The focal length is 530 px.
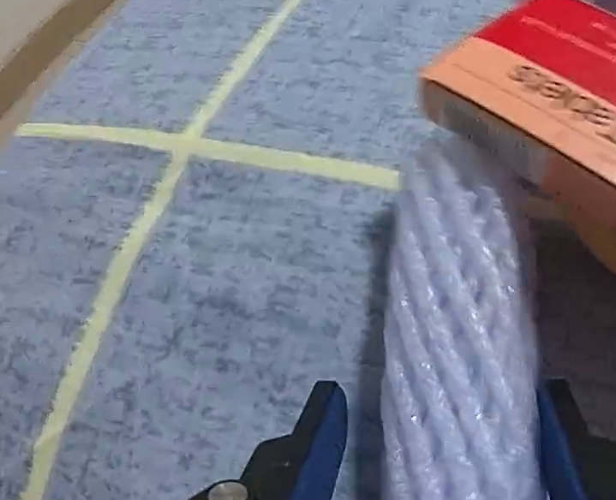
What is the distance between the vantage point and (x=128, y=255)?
0.15 m

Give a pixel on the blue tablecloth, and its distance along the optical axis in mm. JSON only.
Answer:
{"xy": [104, 270], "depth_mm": 151}

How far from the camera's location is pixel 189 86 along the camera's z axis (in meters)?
0.19

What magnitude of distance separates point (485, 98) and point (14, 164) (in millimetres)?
172

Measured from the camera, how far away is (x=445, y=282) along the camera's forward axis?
0.356ft

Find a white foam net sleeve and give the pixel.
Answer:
[459, 407]

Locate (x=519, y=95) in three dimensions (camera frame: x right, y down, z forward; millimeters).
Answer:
(47, -36, 110)

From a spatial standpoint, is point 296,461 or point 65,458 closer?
point 296,461

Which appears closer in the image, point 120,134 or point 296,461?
point 296,461

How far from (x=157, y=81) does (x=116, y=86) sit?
0.02 m

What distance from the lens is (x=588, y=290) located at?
0.13 meters

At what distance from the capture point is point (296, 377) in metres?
0.13

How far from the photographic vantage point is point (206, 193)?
160 millimetres

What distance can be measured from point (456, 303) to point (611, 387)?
0.167 ft

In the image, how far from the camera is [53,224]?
16.3 cm

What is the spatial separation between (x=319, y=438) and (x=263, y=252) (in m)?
0.07

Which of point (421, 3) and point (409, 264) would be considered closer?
point (409, 264)

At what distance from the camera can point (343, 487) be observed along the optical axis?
0.11 m

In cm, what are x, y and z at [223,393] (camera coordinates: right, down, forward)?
(-2.2, 3.5, 12.7)
